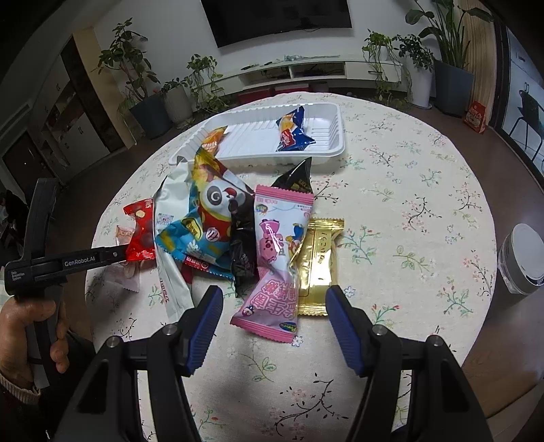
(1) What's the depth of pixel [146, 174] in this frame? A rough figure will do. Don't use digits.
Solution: Thirty-eight centimetres
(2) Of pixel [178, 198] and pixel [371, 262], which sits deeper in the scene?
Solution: Pixel [178, 198]
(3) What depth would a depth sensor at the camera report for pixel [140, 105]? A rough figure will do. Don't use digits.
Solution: One hundred sixty-seven centimetres
